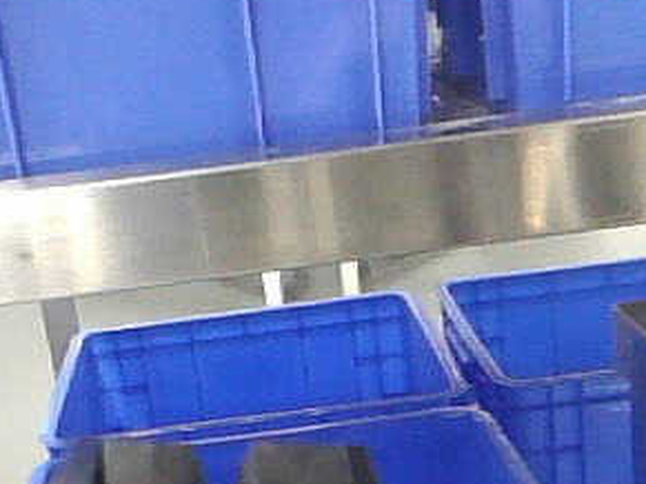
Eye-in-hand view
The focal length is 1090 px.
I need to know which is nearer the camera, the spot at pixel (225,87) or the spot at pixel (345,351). spot at pixel (225,87)
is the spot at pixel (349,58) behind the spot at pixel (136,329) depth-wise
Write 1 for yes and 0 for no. 0
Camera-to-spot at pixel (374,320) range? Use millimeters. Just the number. 1393
